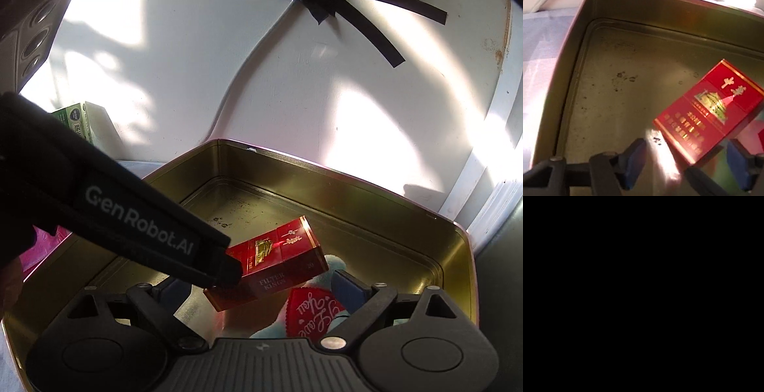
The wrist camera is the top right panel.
Could you estimate how far the surface at (679, 91) is from the camera?
Answer: approximately 24.8 cm
Next: the surface at (586, 54) or the surface at (557, 105), which is closer to the camera?
Answer: the surface at (557, 105)
From where the camera is, is the surface at (654, 62) the more distant one compared to the surface at (558, 65)?
Answer: yes
Say the depth of the surface at (628, 130).
Answer: approximately 22.0 cm
Looking at this photo, what's the depth of the surface at (683, 53)?
Answer: approximately 26.8 cm
need distance the surface at (679, 91) to the surface at (586, 54)
Answer: approximately 10.6 cm
Can you measure the surface at (628, 130) to the surface at (557, 105)?
Answer: approximately 7.0 cm
